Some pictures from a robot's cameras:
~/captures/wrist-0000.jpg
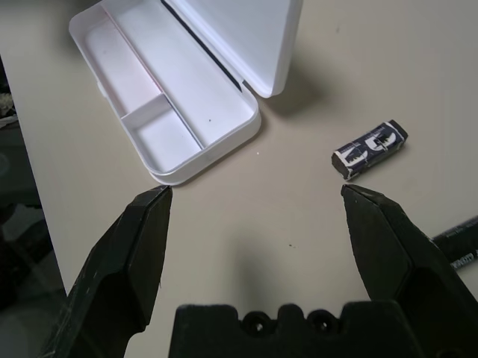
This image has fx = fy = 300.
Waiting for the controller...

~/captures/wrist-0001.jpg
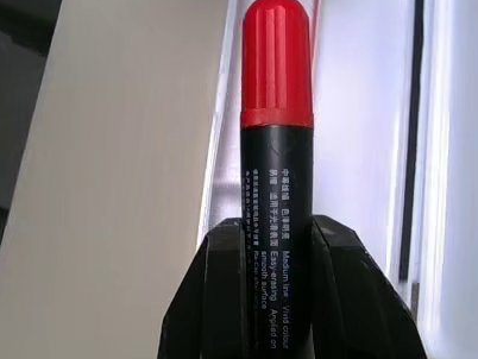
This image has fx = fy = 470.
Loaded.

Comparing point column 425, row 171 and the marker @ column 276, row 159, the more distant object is point column 425, row 171.
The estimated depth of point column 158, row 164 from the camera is 201 millimeters.
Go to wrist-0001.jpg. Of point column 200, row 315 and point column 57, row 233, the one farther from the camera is point column 57, row 233.
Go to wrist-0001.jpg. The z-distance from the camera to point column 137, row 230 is 194 millimeters.
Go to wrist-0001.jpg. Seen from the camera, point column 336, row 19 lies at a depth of 217 millimeters.
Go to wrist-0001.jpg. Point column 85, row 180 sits 197 millimeters from the camera.
